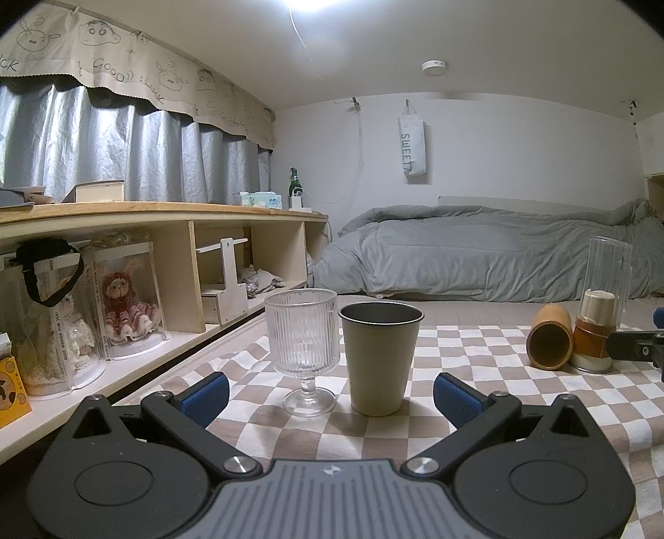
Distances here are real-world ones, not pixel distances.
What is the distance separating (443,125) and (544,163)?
0.566 meters

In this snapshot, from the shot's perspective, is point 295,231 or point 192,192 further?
point 295,231

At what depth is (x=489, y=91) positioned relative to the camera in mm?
1142

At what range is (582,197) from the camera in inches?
45.36

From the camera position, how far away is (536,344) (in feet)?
1.203

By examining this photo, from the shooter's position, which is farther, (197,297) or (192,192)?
(192,192)

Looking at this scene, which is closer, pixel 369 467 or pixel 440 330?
pixel 369 467

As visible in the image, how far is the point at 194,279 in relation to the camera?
621 millimetres

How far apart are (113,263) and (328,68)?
118.0cm

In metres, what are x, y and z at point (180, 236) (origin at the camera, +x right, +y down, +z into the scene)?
(-0.323, -0.143, 0.602)

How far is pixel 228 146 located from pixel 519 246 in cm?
131.7

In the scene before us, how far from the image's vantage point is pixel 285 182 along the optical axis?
1579mm

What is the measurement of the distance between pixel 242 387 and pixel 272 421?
0.293 ft

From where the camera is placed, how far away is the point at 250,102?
1266 mm

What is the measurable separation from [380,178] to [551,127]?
3.334 feet

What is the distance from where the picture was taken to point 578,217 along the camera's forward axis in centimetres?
111.5

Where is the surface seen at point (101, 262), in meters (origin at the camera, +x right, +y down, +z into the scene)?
(-0.457, -0.081, 0.490)

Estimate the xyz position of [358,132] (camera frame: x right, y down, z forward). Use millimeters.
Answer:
(142, -872, 1417)

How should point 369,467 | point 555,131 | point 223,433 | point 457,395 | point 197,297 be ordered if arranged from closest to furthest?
point 369,467
point 457,395
point 223,433
point 197,297
point 555,131

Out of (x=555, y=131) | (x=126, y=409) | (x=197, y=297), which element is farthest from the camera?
(x=555, y=131)

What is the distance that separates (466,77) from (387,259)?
0.992 meters

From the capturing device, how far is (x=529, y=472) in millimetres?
49

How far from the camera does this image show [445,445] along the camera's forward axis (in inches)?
2.67
